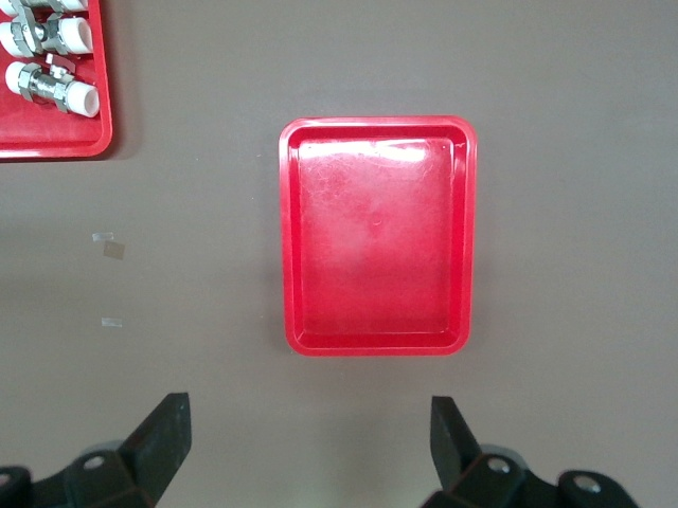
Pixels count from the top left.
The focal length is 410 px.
To pick up the red tray near (377, 191), how wide is it across (cm)?
Answer: about 26.3 cm
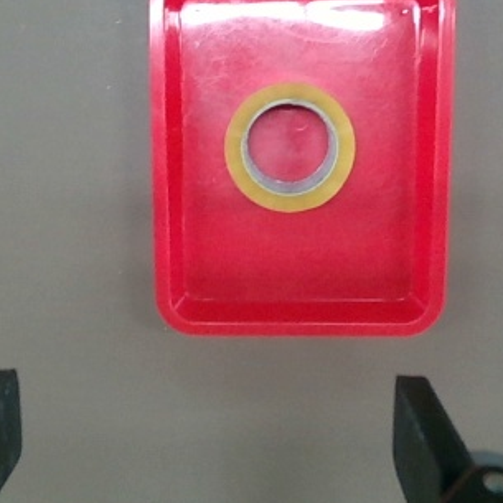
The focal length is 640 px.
To pick up the tape near (274, 195), how wide is it across (cm)?
Answer: about 11.5 cm
